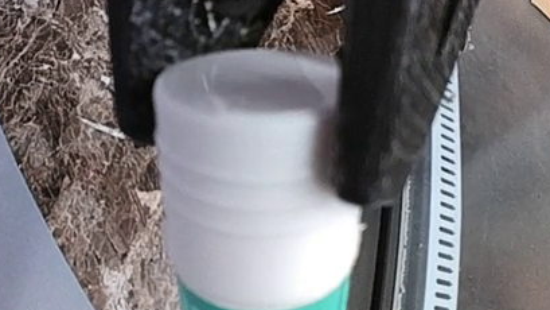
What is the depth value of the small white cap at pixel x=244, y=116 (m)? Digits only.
0.041

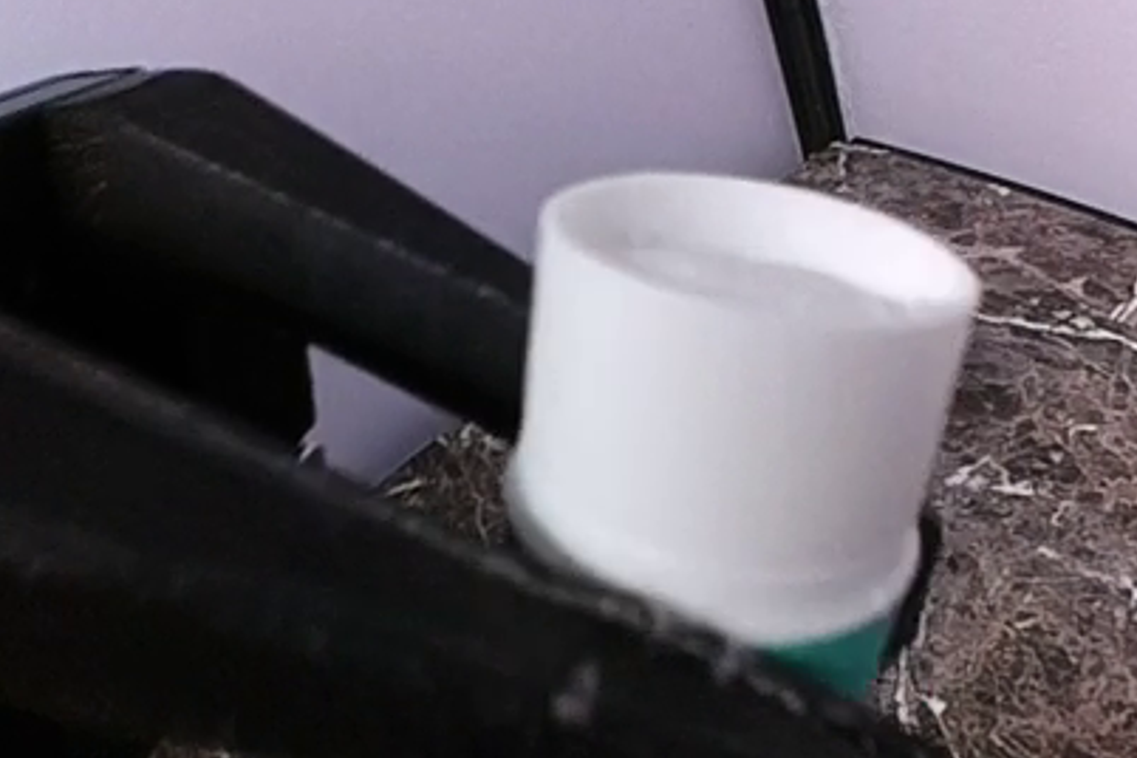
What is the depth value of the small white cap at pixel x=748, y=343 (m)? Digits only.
0.040

